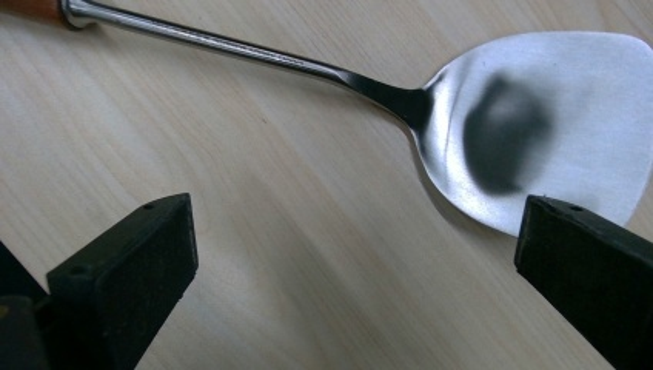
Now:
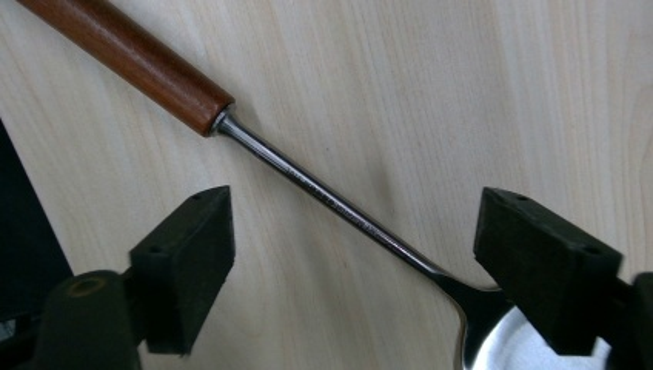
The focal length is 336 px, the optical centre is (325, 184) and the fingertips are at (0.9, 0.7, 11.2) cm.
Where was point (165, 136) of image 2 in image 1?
[43, 61]
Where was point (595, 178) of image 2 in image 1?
out of view
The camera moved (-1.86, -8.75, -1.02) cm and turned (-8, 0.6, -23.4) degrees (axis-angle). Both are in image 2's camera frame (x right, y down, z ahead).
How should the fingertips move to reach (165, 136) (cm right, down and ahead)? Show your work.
In image 1: (43, 61)
Lens distortion: small
Without the rotation = (43, 61) rotated by (8, -0.6, 23.4) degrees = (101, -112)
Parallax in y = -112 - 136 = -248 px
Pixels from centre = -112 - 184 = -296 px
Depth = (focal length * move down - pixels from centre * move ahead) / parallax = (336 * (-8.75) - (-296) * (-1.02)) / (-248) = (-2940 - 301.92) / (-248) = -3241.92 / (-248) = 13.1 cm
Right of the camera = (x - centre x) * depth / focal length = (165 - 325) * 13.1 / 336 = -6.2 cm
Down from the camera = (y - centre y) * depth / focal length = (136 - 184) * 13.1 / 336 = -1.9 cm
From the fingertips = (right, down, depth) - fingertips = (-6.2, -1.9, 13.1) - (0.9, 0.7, 11.2) = (-7.1, -2.6, 1.9) cm
Between the fingers? no
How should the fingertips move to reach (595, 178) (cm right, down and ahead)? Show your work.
In image 1: out of view, so can't triangulate
Depth by eye ≈ 14.3 cm
Right of the camera = (x - centre x) * depth / focal length = (595 - 325) * 14.3 / 336 = 11.5 cm
Down from the camera = (y - centre y) * depth / focal length = (178 - 184) * 14.3 / 336 = -0.3 cm
From the fingertips = (right, down, depth) - fingertips = (11.5, -0.3, 14.3) - (0.9, 0.7, 11.2) = (10.6, -1.0, 3.1) cm
Between the fingers? no
